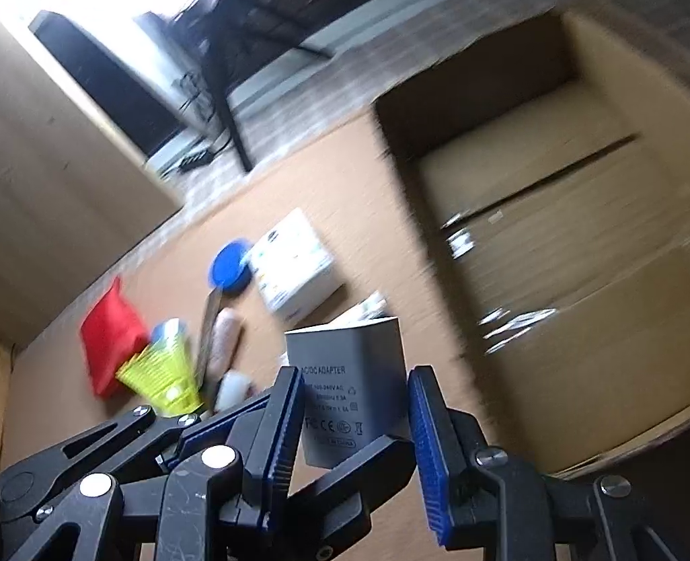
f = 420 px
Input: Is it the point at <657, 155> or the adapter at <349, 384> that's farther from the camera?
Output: point at <657, 155>
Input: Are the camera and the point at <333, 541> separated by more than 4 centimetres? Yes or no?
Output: yes
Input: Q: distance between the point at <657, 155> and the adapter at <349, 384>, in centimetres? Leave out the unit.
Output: 22.7
